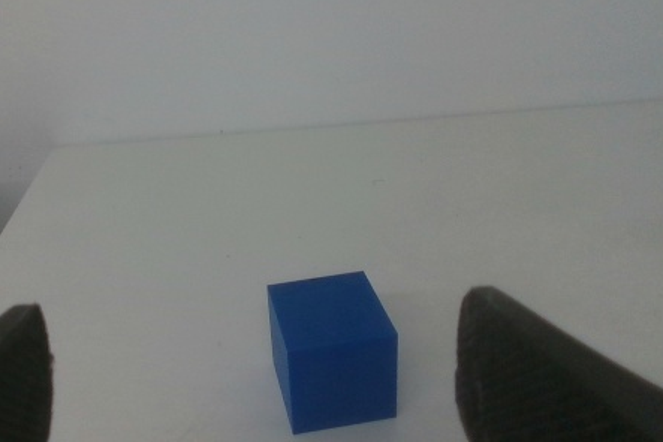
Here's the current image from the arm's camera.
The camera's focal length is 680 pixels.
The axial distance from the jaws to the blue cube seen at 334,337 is 146 millimeters.
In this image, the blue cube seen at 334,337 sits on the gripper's right.
